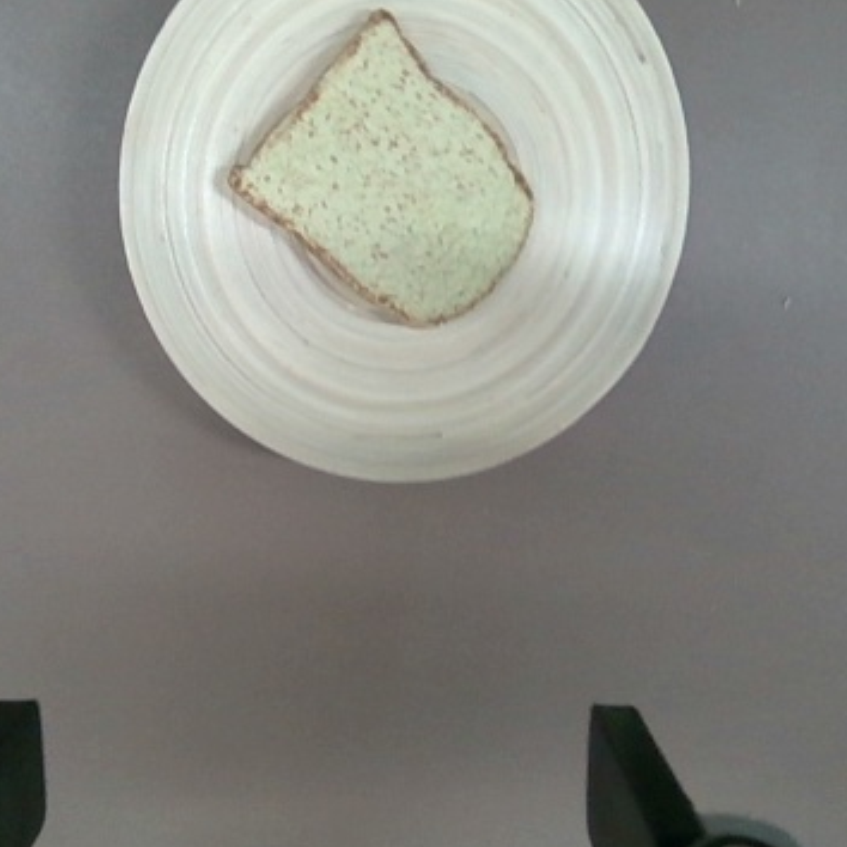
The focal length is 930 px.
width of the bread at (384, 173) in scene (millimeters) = 138
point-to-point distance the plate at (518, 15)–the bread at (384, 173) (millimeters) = 108
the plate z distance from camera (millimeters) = 479
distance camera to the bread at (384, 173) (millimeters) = 481
